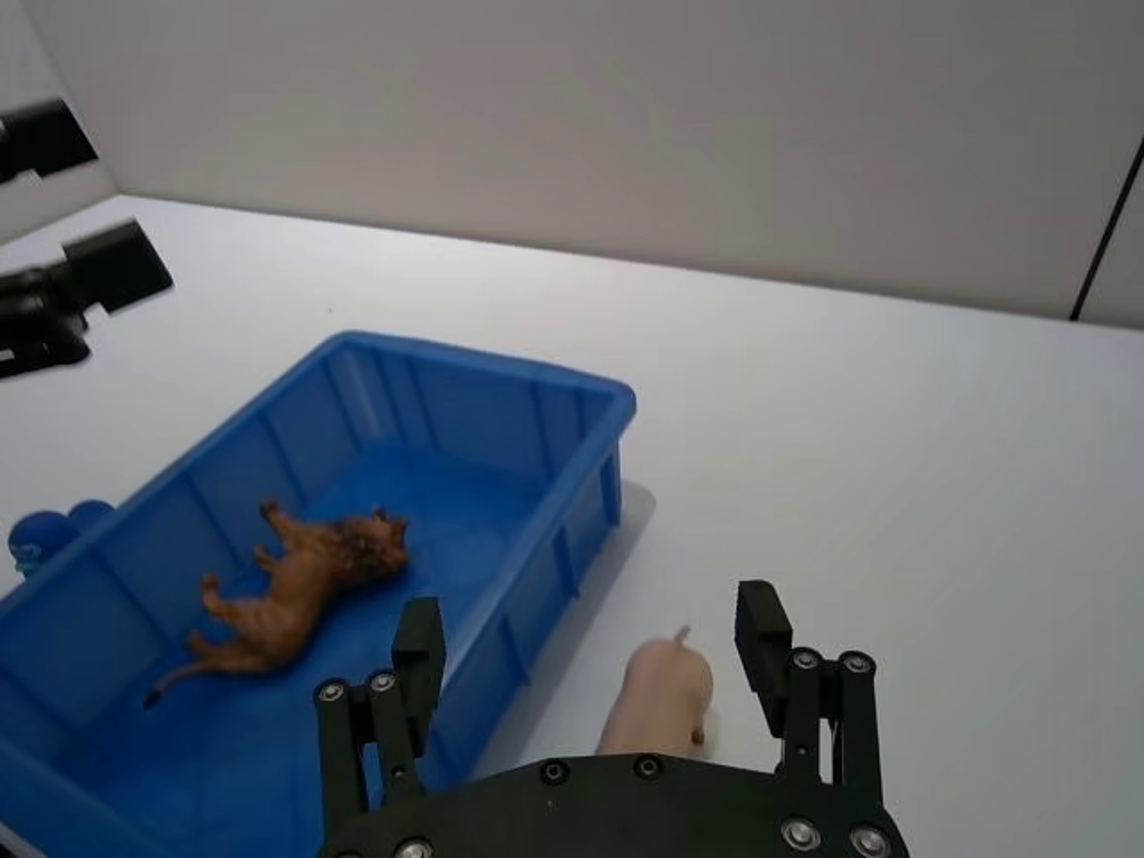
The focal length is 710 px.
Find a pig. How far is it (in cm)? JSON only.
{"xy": [665, 696], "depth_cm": 23.3}
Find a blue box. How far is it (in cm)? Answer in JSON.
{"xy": [490, 447], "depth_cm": 38.0}
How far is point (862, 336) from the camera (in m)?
0.450
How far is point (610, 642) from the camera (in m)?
0.304
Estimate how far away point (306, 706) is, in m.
0.293
